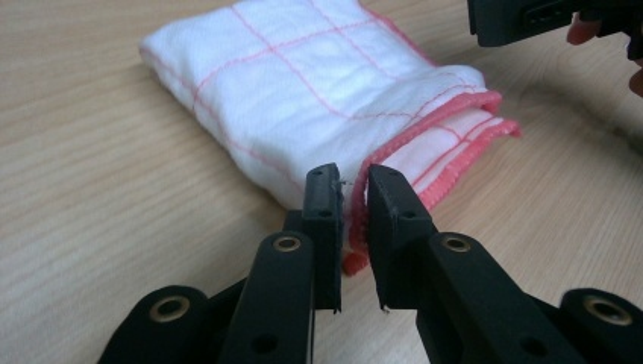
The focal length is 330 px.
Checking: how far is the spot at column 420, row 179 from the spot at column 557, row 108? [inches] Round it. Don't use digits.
Seven inches

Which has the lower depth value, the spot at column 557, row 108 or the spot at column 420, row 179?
The spot at column 420, row 179

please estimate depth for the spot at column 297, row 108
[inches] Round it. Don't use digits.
Five inches

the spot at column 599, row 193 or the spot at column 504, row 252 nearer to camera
The spot at column 504, row 252

